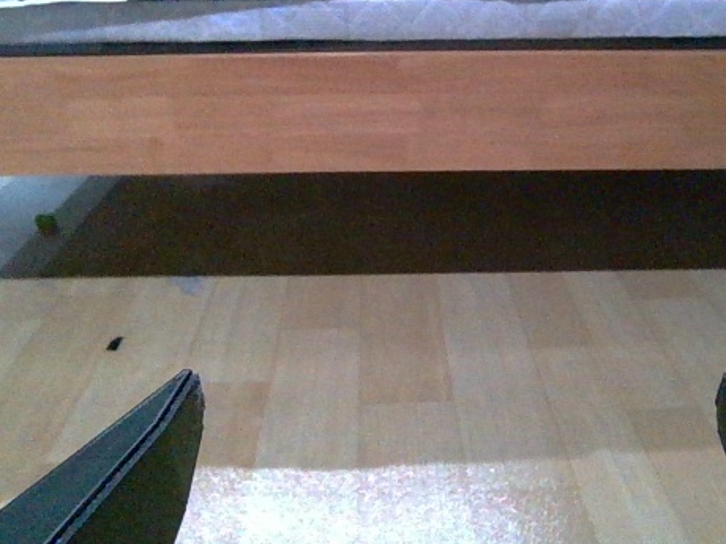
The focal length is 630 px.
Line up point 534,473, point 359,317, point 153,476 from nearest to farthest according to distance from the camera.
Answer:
point 153,476 < point 534,473 < point 359,317

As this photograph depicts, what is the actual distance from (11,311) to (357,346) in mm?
574

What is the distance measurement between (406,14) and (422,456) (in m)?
0.56

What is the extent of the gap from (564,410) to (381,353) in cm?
27.4

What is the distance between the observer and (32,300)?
1.08 m

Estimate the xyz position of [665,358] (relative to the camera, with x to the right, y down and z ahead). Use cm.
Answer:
(44.6, 12.8, 89.9)

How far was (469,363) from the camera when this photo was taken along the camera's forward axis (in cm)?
91.2

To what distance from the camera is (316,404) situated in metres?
0.86

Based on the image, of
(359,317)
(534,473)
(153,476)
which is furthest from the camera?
(359,317)

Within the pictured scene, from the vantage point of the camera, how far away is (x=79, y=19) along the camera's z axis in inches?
32.28

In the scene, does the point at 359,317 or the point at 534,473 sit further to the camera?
the point at 359,317

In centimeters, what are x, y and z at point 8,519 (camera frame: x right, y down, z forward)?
(-3.9, 2.8, 7.3)

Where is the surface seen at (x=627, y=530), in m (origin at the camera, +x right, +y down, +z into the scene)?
(0.283, 0.277, 0.657)

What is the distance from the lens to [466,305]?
1.02m

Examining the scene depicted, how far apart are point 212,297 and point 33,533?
40.22 inches

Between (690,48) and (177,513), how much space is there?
0.92 m

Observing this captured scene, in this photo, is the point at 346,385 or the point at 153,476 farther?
the point at 346,385

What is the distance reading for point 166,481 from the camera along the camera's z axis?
0.293 ft

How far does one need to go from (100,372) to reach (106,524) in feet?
3.04

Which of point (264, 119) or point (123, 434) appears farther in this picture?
point (264, 119)

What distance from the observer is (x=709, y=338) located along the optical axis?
927 mm

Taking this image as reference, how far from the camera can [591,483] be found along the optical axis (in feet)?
2.36

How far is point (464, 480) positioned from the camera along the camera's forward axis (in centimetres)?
74.0
